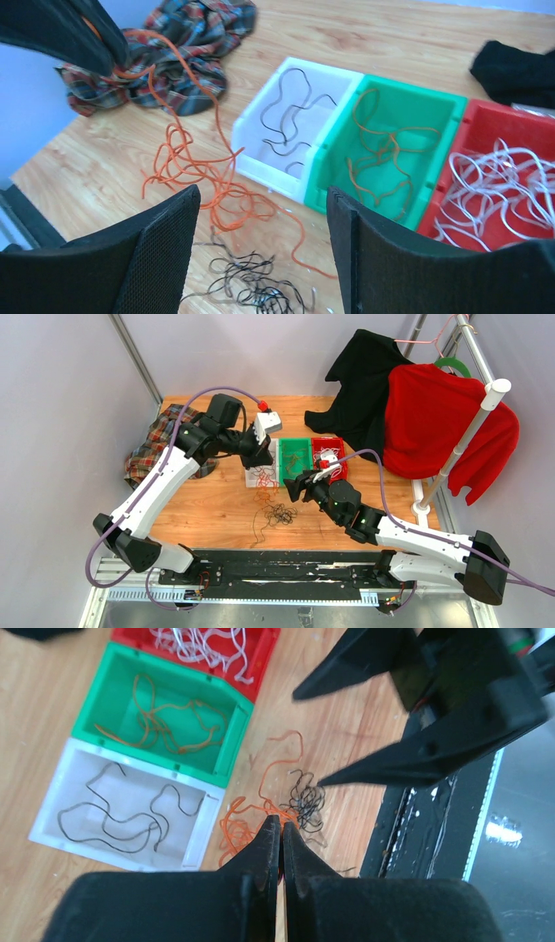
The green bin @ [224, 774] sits 383 millimeters from the camera.
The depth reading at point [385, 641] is 188 millimeters.
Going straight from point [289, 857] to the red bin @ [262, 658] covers 364 millimeters.
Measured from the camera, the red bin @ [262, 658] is 400 millimeters away.
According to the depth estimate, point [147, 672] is 374 millimeters from the camera.
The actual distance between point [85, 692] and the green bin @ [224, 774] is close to 232 millimeters.
